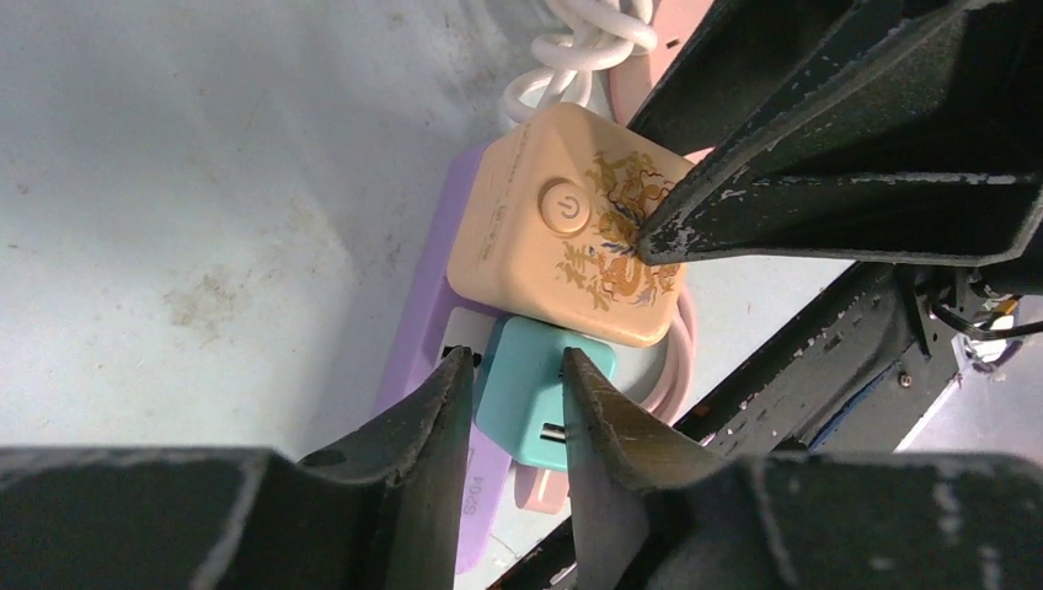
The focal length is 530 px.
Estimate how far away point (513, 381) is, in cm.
15.9
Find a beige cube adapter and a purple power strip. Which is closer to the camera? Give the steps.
Beige cube adapter: at (573, 181), depth: about 13.8 cm
Purple power strip: at (432, 300), depth: about 18.6 cm
Depths: 13.8 < 18.6
Closer: beige cube adapter
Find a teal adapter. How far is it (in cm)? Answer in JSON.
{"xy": [519, 405], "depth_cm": 15.4}
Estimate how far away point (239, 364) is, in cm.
18.4
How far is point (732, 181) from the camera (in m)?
0.120
